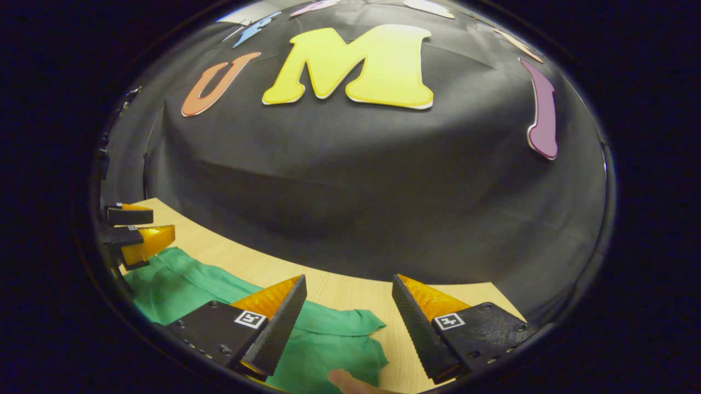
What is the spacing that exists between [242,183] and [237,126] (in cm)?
14.7

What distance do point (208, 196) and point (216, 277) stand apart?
260 mm

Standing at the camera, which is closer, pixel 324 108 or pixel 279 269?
pixel 324 108

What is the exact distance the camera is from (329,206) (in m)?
0.300

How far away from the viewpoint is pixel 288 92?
10.34 inches

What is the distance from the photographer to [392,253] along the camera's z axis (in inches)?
12.15

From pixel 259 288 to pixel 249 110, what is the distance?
393 millimetres

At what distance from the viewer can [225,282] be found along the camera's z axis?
0.198m

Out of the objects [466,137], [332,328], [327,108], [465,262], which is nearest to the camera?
[332,328]

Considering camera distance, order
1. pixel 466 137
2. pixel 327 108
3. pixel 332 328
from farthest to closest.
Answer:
1. pixel 327 108
2. pixel 466 137
3. pixel 332 328

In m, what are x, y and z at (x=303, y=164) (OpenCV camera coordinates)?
(-0.083, -0.072, 0.281)

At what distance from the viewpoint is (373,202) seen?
0.941ft

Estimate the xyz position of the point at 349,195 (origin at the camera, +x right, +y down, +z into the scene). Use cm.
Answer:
(-0.6, -1.3, 28.8)

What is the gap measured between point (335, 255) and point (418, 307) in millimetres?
262

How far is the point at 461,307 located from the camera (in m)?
0.070

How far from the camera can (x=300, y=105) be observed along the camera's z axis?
0.868ft

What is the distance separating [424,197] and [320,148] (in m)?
0.192

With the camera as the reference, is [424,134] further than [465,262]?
No

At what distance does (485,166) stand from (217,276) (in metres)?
0.500

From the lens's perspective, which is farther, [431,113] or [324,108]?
[324,108]

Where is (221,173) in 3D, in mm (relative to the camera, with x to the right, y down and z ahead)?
(-301, -75, 314)

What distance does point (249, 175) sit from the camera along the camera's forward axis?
0.997 ft

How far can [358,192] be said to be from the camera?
0.285m
